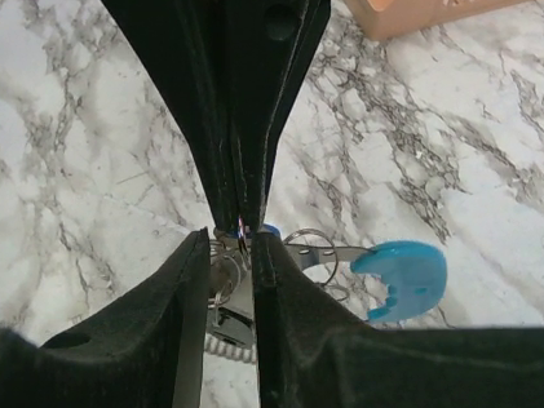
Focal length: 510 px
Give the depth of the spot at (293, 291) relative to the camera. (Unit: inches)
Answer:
approximately 3.8in
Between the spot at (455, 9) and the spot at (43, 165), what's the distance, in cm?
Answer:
approximately 46.3cm
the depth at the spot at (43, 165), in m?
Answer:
approximately 0.484m
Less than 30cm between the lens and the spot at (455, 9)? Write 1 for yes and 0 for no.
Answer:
0
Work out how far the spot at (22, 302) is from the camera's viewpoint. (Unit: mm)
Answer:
approximately 417mm
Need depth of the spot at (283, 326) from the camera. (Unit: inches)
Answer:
approximately 3.2in
